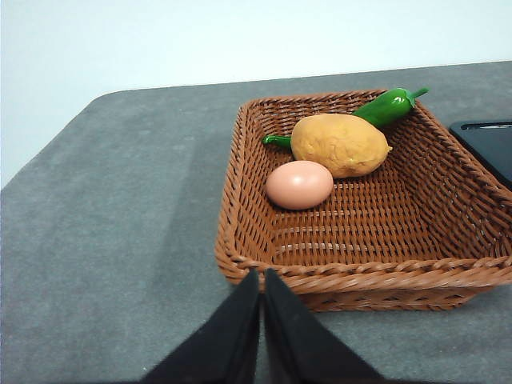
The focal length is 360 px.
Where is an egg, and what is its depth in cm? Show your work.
Position in the image: (300, 183)
Edges: (265, 185), (333, 185)
Size in pixels = 333 - 265 = 68 px
Real size ≈ 5.9 cm
Depth = focal length × real size / size in pixels = 360 × 5.9 / 68 = 31.2 cm
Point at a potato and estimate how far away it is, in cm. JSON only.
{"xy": [339, 143], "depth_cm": 32.9}
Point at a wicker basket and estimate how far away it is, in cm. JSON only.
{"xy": [240, 240], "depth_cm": 23.6}
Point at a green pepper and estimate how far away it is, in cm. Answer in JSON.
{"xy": [388, 105], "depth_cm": 37.3}
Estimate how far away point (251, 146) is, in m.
0.355
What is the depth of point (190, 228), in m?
0.333
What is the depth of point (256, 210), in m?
0.290
